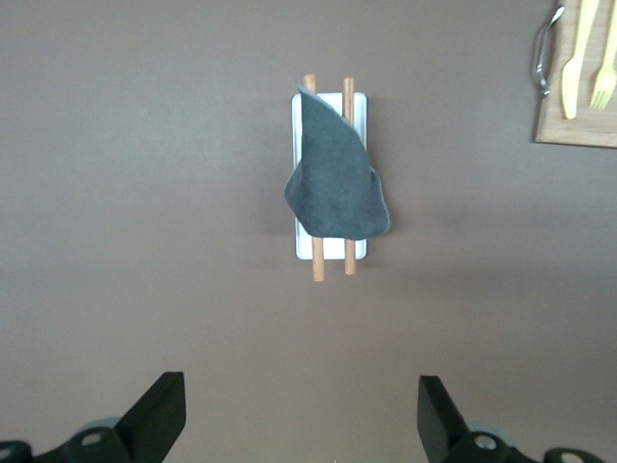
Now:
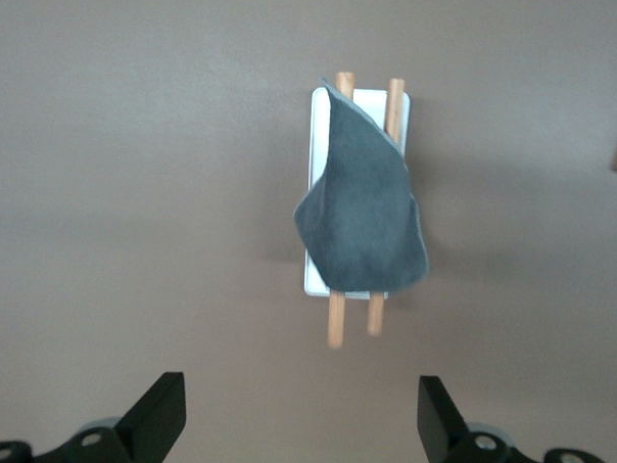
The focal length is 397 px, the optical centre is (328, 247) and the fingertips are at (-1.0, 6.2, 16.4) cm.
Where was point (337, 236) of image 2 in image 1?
[312, 191]
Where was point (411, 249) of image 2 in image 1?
[374, 208]
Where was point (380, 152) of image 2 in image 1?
[340, 130]
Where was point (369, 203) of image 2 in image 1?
[334, 167]
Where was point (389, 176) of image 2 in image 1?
[349, 147]
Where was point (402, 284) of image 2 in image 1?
[367, 231]
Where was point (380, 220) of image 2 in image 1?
[344, 180]
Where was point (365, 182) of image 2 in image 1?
[330, 152]
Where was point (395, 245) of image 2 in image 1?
[358, 201]
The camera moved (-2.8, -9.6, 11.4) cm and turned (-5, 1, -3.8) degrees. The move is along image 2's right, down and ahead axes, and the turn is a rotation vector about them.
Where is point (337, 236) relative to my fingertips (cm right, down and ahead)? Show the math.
Same point in image 1: (312, 191)
Lens distortion: small
With the camera's turn undone = (312, 191) rotated by (5, -1, 3.8) degrees = (310, 154)
Parallax in y = 154 − 236 = -82 px
Pixels from centre = 154 − 247 = -93 px
Depth = (focal length × move down − pixels from centre × move ahead) / parallax = (397 × (-9.6) − (-93) × 11.4) / (-82) = (-3811.2 − (-1060.2)) / (-82) = -2751 / (-82) = 33.5 cm
Right of the camera = (x − centre x) × depth / focal length = (337 − 328) × 33.5 / 397 = 0.8 cm
Down from the camera = (y − centre y) × depth / focal length = (236 − 247) × 33.5 / 397 = -0.9 cm
From the fingertips = (right, down, depth) − fingertips = (0.8, -0.9, 33.5) − (-1.0, 6.2, 16.4) = (1.8, -7.1, 17.1) cm
Between the fingers? no
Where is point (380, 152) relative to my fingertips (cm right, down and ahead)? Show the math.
Same point in image 1: (340, 130)
Lens distortion: small
With the camera's turn undone = (340, 130) rotated by (5, -1, 3.8) degrees = (342, 92)
Parallax in y = 92 − 152 = -60 px
Pixels from centre = 92 − 247 = -155 px
Depth = (focal length × move down − pixels from centre × move ahead) / parallax = (397 × (-9.6) − (-155) × 11.4) / (-60) = (-3811.2 − (-1767)) / (-60) = -2044.2 / (-60) = 34.1 cm
Right of the camera = (x − centre x) × depth / focal length = (380 − 328) × 34.1 / 397 = 4.5 cm
Down from the camera = (y − centre y) × depth / focal length = (152 − 247) × 34.1 / 397 = -8.2 cm
From the fingertips = (right, down, depth) − fingertips = (4.5, -8.2, 34.1) − (-1.0, 6.2, 16.4) = (5.5, -14.4, 17.7) cm
Between the fingers? no
